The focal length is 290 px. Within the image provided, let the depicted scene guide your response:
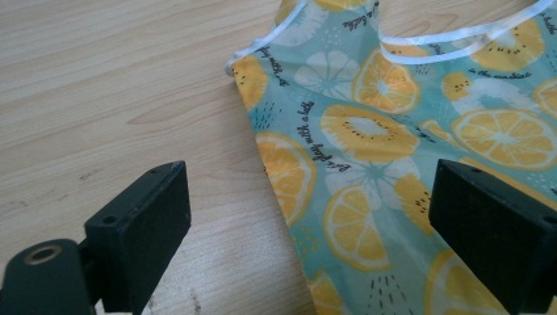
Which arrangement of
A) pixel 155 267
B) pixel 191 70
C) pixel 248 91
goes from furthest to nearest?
1. pixel 191 70
2. pixel 248 91
3. pixel 155 267

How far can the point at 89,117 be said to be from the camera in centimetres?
18.5

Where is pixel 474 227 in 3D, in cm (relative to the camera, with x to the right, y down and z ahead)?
(5.5, 2.0, 7.9)

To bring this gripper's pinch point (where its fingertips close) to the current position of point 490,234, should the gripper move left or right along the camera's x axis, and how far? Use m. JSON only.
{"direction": "right", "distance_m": 0.046}

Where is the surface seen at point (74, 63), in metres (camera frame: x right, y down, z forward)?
(-0.147, -0.068, 0.203)

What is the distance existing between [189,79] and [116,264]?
15.9 centimetres

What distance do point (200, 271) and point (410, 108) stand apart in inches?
6.41

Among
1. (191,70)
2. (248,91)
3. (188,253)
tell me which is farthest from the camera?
(191,70)

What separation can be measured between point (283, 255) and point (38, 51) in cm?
22.7

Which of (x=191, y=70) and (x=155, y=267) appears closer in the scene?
(x=155, y=267)

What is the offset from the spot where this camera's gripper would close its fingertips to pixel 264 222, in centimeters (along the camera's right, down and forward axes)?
(-1.7, 2.8, 4.4)

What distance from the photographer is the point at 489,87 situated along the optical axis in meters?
0.196

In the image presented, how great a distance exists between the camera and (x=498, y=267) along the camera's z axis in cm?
7.2

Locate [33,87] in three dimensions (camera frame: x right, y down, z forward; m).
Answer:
(-0.169, -0.048, 0.194)

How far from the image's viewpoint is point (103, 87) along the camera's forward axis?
0.639ft

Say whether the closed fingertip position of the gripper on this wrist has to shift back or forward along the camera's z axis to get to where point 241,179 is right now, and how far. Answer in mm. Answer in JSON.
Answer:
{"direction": "forward", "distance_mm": 55}

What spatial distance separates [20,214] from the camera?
15.9cm

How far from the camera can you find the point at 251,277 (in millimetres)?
146

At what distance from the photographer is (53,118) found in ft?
0.604

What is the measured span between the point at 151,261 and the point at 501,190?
3.66 inches

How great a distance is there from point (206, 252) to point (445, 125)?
0.165 metres

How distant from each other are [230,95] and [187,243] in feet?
0.322

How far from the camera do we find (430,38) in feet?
0.699

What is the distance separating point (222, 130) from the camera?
18.1cm

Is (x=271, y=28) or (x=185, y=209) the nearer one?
(x=185, y=209)

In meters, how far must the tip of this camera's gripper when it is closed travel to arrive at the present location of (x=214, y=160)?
0.077

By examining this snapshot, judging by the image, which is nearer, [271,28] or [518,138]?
[518,138]
